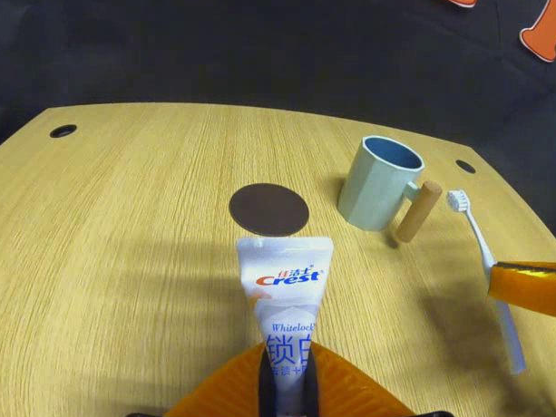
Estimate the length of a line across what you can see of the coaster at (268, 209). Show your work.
True size ≈ 9.5 cm
Edges: (229, 209), (308, 209)
Size in pixels = 308 − 229 = 79 px
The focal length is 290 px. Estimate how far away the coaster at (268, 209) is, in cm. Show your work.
Distance = focal length × true size / size in pixels = 290 × 9.5 / 79 = 34.9 cm
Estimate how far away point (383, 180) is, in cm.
29.8
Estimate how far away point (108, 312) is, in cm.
20.6
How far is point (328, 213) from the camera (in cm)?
35.5
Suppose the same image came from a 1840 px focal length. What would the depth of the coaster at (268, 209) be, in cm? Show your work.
Distance = focal length × true size / size in pixels = 1840 × 9.5 / 79 = 221.3 cm
